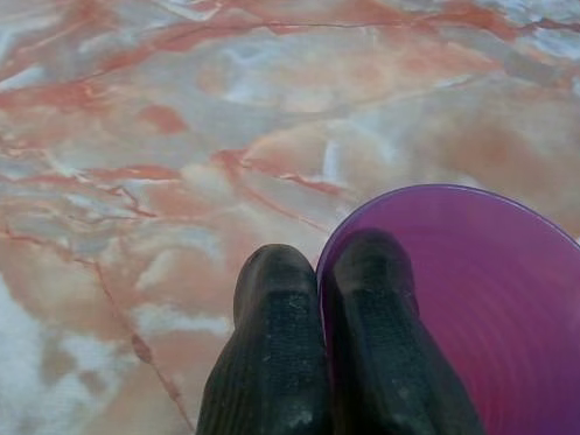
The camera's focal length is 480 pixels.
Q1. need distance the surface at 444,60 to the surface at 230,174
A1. 18.3 cm

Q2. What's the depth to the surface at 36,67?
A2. 26.8 cm

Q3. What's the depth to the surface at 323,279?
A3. 9.8 cm

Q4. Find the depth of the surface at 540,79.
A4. 32.8 cm

